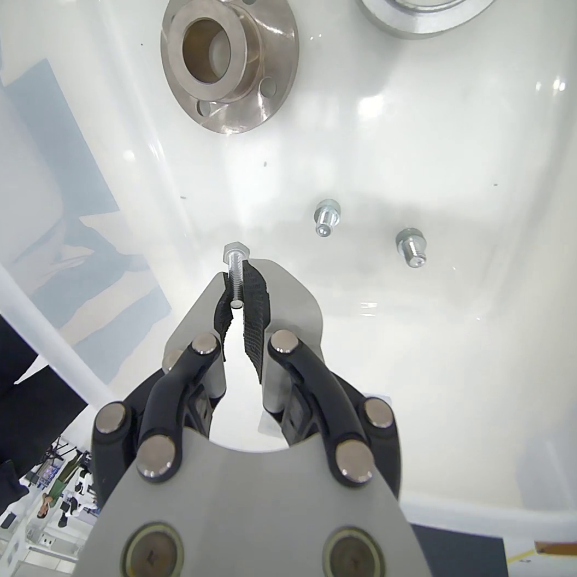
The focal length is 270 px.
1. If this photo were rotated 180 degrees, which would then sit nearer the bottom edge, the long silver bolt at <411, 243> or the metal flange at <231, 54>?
The metal flange
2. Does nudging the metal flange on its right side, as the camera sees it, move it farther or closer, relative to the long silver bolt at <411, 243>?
Farther
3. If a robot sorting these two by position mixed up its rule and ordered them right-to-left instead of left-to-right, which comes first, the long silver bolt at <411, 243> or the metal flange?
The long silver bolt
